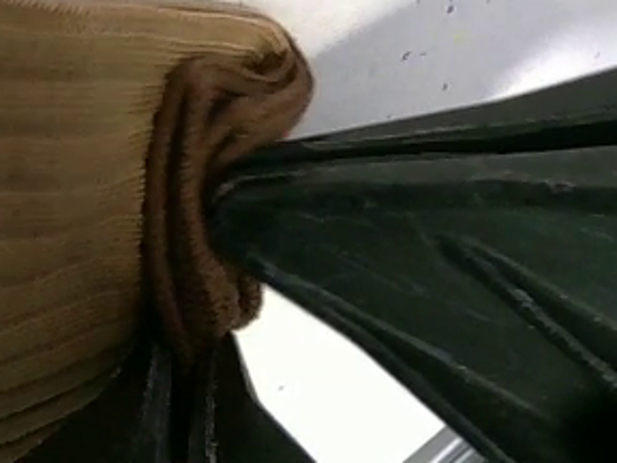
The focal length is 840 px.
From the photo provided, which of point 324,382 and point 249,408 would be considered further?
point 324,382

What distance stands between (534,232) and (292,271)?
0.114ft

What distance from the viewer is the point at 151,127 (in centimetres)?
12.7

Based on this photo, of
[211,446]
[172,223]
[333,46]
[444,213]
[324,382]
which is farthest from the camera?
[324,382]

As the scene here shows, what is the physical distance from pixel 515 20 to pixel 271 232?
0.109 metres

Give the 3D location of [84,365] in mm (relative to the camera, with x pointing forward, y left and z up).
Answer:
(137, 38, -22)

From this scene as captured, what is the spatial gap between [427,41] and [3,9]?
0.101m

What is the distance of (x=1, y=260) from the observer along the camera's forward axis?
0.115 m

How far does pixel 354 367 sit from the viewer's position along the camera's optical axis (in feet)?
0.756

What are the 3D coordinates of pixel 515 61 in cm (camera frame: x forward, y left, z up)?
(21.3, -5.0, 4.2)

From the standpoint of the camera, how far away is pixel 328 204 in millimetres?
115

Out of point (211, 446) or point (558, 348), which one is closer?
point (211, 446)

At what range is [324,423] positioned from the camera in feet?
0.769

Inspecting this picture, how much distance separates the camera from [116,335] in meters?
0.140

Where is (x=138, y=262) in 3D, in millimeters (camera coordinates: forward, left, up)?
(137, 28, -5)

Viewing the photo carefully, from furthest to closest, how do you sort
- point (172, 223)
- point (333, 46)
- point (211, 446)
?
point (333, 46)
point (172, 223)
point (211, 446)

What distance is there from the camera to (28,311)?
12.2 centimetres

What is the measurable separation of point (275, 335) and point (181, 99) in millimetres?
78

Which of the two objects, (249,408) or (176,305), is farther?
(176,305)

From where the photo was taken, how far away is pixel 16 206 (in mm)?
113

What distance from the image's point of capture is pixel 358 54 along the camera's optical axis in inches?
6.35

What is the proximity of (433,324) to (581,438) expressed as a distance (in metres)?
0.030
